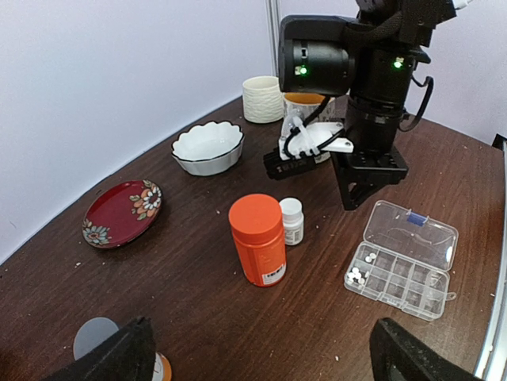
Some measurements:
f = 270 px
If the red plate near (x=125, y=210) is the target, which direction of camera turn would worsen the aim, left or right? right
Which way should the wrist camera pan, left or right, to bring the red plate near (x=125, y=210) to the middle of the image? left
